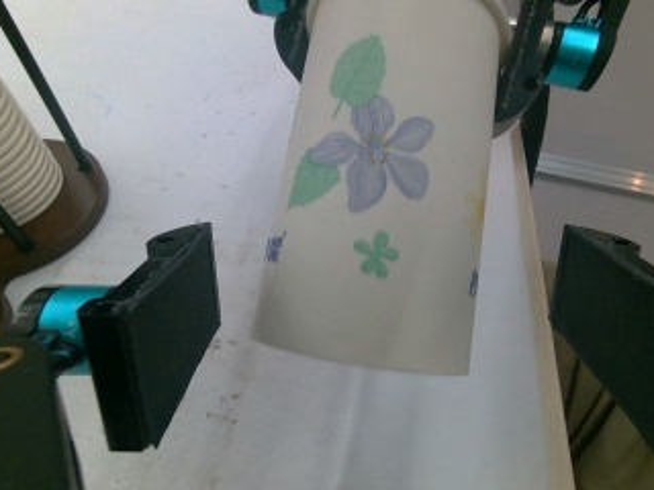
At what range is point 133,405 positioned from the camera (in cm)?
7.2

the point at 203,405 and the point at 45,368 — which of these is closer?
the point at 45,368

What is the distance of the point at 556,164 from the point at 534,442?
1131mm

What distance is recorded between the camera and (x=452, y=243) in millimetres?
101

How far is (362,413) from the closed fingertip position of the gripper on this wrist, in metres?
0.116

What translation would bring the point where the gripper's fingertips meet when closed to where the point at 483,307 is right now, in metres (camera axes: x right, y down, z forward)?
(0.071, 0.027, 0.126)

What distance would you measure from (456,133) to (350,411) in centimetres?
14.6

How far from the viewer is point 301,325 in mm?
99

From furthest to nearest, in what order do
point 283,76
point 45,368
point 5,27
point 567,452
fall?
point 283,76 → point 5,27 → point 567,452 → point 45,368

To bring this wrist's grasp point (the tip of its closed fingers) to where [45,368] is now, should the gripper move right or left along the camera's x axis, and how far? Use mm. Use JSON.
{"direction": "left", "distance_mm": 53}

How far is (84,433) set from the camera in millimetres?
199

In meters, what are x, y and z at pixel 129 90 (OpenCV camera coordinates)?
(-0.156, -0.123, 0.358)

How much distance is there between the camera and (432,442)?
197mm

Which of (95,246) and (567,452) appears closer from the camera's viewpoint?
(567,452)

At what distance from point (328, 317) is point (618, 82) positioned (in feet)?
5.503

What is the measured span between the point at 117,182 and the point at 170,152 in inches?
1.62

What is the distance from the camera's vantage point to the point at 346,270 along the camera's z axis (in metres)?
0.098

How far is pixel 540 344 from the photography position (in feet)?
0.740

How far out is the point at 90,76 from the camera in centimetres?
37.0

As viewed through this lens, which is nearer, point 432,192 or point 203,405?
point 432,192

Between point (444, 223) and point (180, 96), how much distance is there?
31.1cm

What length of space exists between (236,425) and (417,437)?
0.082 m

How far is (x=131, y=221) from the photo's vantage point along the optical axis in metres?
0.275

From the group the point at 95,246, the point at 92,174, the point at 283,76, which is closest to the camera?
the point at 95,246

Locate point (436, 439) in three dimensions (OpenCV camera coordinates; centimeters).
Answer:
(4.9, 8.8, 19.7)

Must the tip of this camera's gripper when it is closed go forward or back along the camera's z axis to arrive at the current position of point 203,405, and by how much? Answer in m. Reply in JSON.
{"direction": "forward", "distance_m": 0.094}

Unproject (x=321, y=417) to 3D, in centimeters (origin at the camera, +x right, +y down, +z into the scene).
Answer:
(-0.2, 7.9, 20.3)
